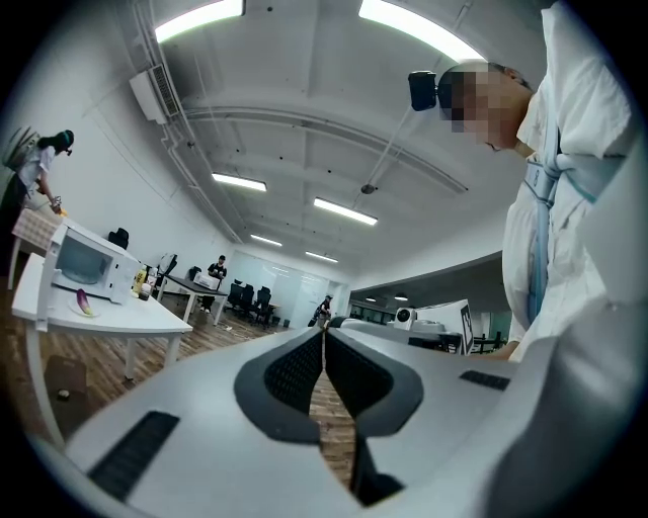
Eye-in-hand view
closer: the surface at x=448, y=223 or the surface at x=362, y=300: the surface at x=448, y=223
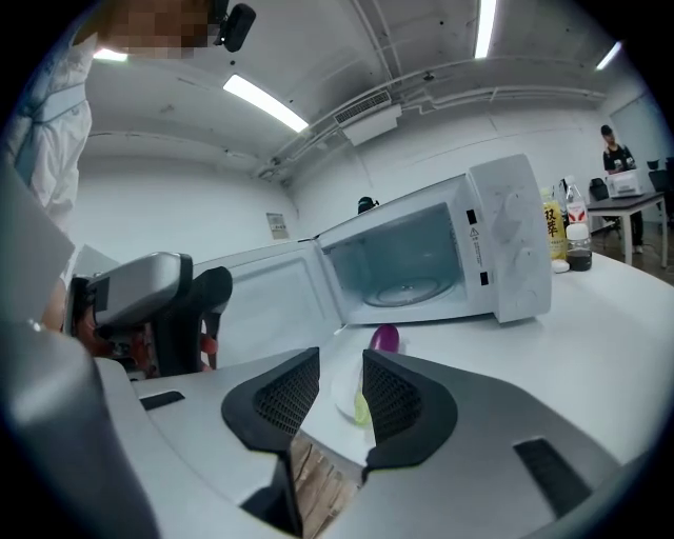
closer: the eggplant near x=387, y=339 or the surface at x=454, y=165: the eggplant near x=387, y=339
